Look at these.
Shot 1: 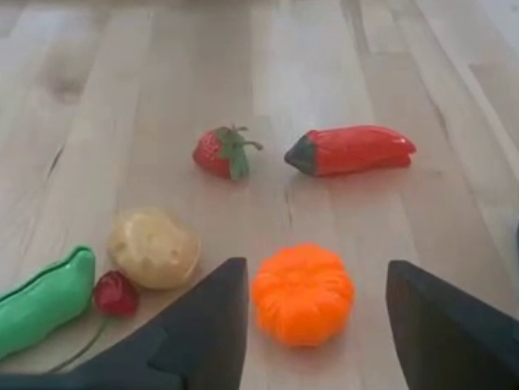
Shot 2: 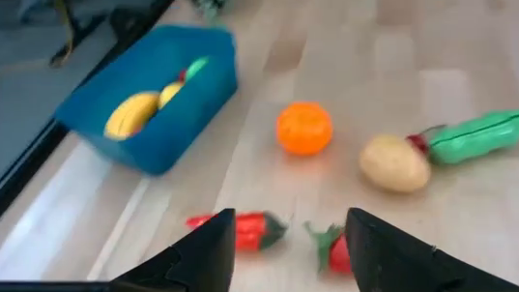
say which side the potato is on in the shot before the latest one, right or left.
left
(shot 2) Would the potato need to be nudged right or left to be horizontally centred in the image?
left
